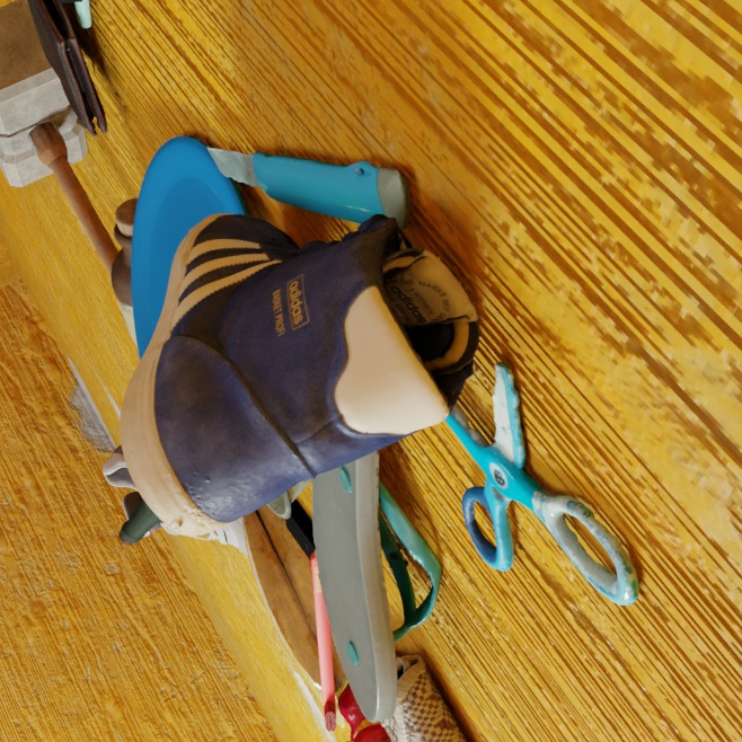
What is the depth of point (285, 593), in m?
0.918
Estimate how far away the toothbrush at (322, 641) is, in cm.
88.0
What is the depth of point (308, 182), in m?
0.474
